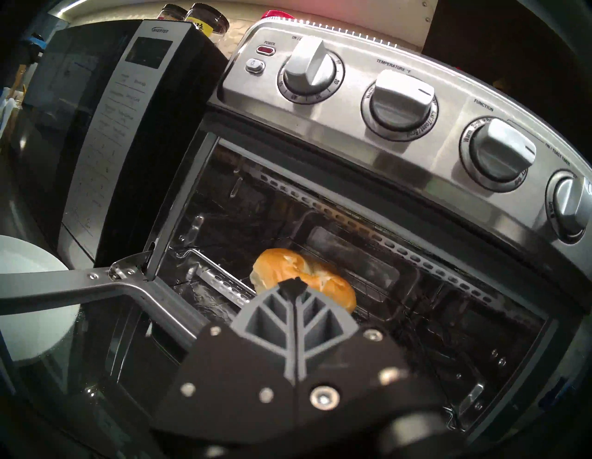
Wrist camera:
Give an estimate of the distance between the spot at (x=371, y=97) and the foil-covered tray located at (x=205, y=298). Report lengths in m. 0.263 m
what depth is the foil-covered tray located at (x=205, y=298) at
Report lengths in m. 0.261 m
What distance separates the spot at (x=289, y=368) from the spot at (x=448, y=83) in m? 0.192 m
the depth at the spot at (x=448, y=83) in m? 0.134 m
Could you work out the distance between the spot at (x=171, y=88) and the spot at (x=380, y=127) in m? 0.182 m
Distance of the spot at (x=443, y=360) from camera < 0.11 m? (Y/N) N
